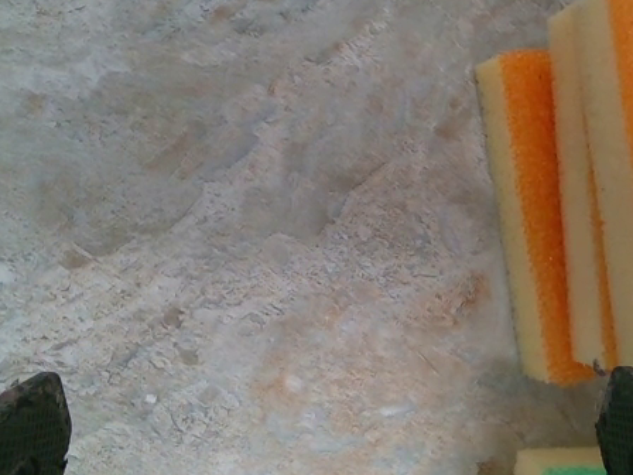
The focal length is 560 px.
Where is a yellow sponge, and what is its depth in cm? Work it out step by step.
Location: (584, 242)
Endpoints: (563, 10), (595, 362)
Apparent span = √((595 - 563)² + (362 - 10)²) = 353 px
Physical span ≈ 11.2 cm
Depth = focal length · physical span / apparent span = 560 · 11.2 / 353 = 17.8 cm
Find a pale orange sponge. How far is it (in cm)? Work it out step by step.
Location: (515, 81)
Endpoints: (511, 53), (556, 382)
Apparent span = √((556 - 511)² + (382 - 53)²) = 332 px
Physical span ≈ 11.3 cm
Depth = focal length · physical span / apparent span = 560 · 11.3 / 332 = 19.1 cm
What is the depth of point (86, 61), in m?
0.174
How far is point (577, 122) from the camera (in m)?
0.174
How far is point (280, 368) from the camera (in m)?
0.180
